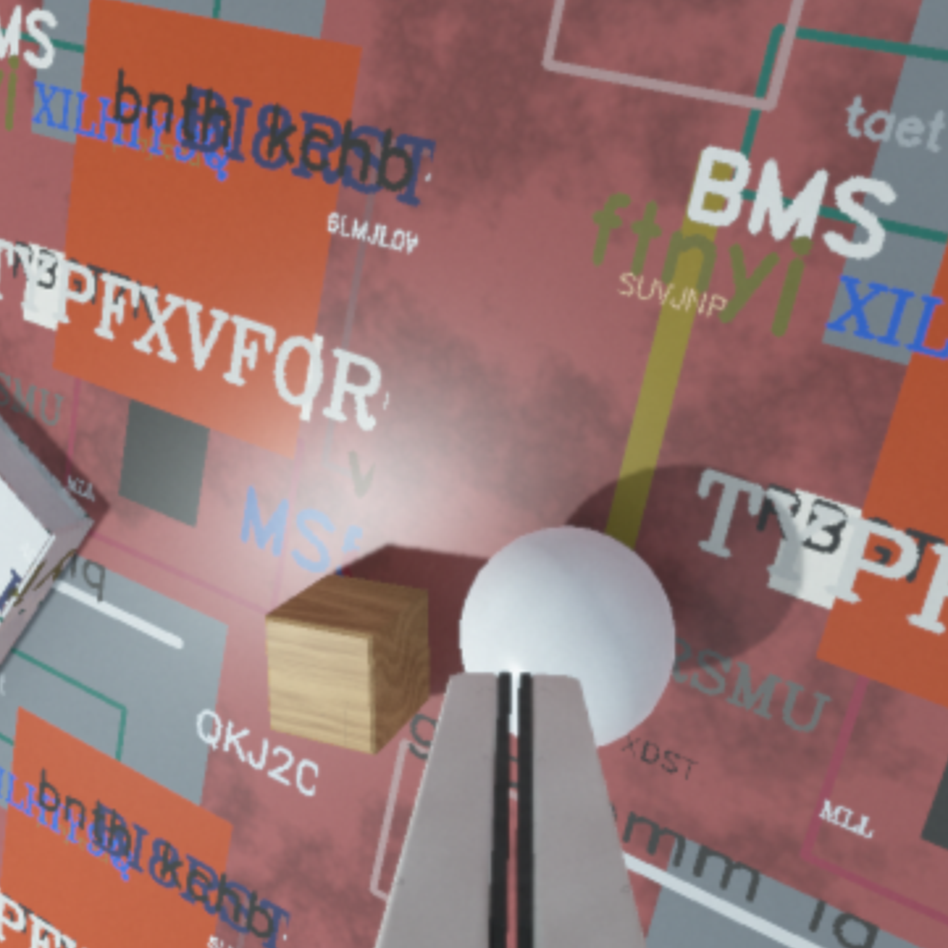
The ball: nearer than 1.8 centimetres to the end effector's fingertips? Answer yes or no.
No

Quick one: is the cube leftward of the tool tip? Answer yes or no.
Yes

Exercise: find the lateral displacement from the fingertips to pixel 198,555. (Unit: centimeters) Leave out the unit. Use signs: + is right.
-8

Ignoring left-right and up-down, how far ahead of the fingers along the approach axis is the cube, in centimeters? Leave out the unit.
6

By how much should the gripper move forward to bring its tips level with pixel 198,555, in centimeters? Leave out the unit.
11

